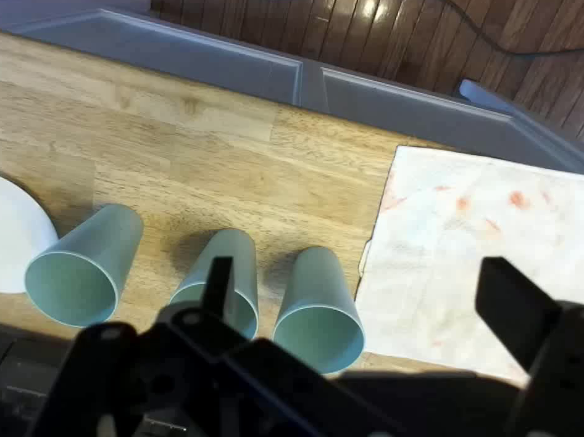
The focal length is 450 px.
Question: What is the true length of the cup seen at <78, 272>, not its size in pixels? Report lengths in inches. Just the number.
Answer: 4.8

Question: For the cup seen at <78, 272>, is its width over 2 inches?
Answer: Yes

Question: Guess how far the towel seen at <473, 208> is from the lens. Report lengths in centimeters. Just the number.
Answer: 48.8

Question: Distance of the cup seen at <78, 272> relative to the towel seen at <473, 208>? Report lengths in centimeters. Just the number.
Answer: 43.1

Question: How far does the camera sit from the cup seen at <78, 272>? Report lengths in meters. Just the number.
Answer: 0.486

